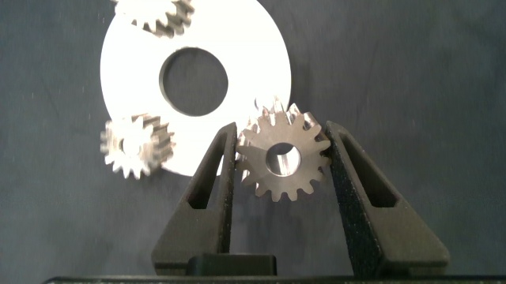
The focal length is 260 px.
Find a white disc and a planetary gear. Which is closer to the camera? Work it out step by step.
White disc: at (232, 31), depth ≈ 17.0 cm
Planetary gear: at (160, 16), depth ≈ 14.7 cm
Comparison: 14.7 < 17.0
Closer: planetary gear
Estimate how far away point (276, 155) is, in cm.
12.1
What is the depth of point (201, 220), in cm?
7.2
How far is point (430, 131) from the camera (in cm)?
18.2
